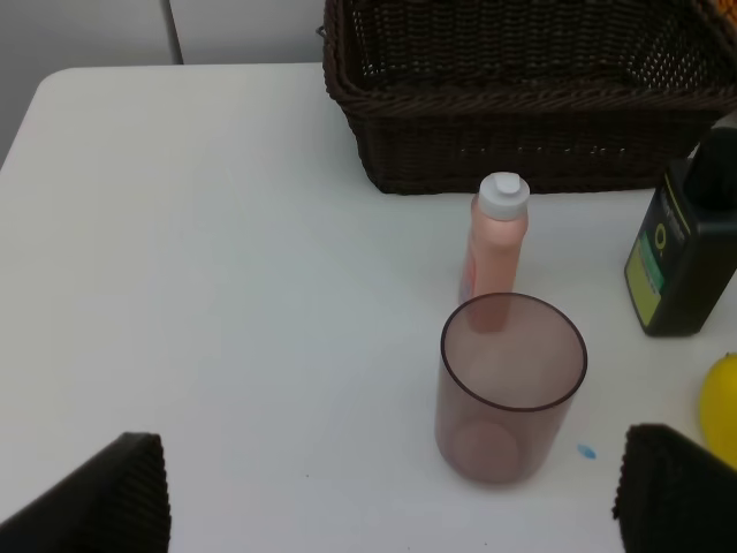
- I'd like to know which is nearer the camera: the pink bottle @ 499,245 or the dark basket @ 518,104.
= pink bottle
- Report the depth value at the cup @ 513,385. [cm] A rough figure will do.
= 38
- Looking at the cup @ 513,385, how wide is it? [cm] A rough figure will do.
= 7
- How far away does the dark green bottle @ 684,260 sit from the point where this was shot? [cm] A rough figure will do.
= 40
